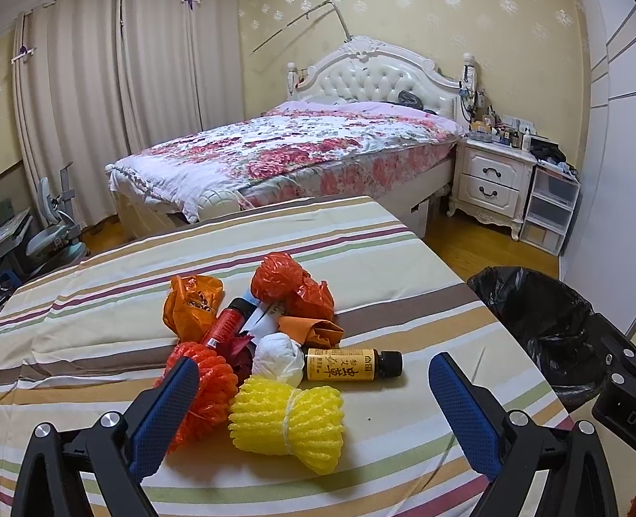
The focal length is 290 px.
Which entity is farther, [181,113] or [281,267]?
[181,113]

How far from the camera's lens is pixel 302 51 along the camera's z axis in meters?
2.370

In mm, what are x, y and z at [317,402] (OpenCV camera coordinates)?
(0, 77, 140)

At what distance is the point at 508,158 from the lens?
4.404ft

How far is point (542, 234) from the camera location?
4.576ft

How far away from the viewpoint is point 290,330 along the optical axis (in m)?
0.214

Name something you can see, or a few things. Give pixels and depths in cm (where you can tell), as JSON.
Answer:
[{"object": "yellow-labelled bottle", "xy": [350, 364], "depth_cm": 18.6}, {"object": "orange foam net", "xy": [212, 385]}, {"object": "striped tablecloth", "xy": [77, 311], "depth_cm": 27.2}, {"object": "red tube", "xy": [228, 323], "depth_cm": 22.5}, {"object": "yellow foam net", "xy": [290, 423]}, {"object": "white paper ball", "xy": [278, 358], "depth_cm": 18.0}]

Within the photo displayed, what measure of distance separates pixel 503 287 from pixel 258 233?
0.388m

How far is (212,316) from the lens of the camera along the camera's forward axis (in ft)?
0.773

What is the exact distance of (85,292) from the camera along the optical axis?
1.010 feet

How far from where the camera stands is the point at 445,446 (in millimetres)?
141

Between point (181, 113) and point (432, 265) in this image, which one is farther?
point (181, 113)

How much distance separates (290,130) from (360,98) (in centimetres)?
123.9

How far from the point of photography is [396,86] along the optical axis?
1908 millimetres

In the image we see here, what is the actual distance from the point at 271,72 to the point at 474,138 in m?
2.373

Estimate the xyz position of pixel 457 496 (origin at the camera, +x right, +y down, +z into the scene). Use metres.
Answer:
(0.087, 0.142, 0.110)

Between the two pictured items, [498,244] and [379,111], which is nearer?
[498,244]

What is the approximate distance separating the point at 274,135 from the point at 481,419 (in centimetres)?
121.8
